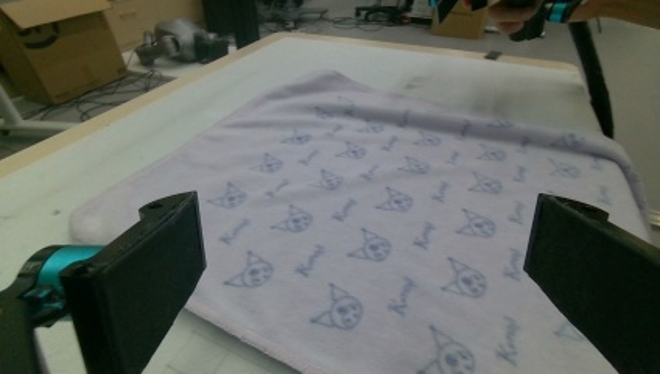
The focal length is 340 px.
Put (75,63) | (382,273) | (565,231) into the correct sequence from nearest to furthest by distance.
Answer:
(565,231) < (382,273) < (75,63)

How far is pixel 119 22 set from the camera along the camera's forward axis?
239.7cm

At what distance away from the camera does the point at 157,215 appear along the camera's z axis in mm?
79

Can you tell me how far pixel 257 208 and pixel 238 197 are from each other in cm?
2.2

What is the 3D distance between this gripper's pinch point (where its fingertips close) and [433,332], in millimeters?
110

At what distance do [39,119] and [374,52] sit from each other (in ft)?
6.579

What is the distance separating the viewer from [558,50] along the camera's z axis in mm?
2633

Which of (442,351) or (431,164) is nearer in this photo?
(442,351)

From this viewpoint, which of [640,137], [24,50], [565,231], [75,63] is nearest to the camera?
[565,231]

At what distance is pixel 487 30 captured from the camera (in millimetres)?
3095

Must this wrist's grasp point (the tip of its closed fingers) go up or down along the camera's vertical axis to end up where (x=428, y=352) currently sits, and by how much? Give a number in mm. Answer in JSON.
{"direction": "down", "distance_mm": 79}

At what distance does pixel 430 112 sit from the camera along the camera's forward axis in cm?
38.2

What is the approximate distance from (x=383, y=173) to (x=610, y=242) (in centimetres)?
22.7

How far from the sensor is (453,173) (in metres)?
0.294

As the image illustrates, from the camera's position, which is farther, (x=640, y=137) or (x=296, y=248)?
(x=640, y=137)

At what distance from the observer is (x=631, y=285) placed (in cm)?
6.5

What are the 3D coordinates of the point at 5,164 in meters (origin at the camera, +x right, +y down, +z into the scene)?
(-0.338, -0.023, 0.349)

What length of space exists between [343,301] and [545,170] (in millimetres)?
223

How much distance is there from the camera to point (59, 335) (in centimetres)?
18.6

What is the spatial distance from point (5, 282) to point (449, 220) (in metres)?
0.298

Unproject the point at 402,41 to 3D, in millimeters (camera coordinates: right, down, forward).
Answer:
(618, -1250, 2897)

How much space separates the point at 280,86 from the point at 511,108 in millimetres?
284

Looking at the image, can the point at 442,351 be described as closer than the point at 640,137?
Yes

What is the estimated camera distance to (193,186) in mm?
285

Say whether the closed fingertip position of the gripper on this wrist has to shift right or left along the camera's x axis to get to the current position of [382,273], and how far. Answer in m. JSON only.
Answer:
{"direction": "right", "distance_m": 0.023}

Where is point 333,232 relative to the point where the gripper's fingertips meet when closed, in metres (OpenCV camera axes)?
(-0.007, 0.025, 0.127)

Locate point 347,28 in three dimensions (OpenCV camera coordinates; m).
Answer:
(0.166, -1.502, 3.207)
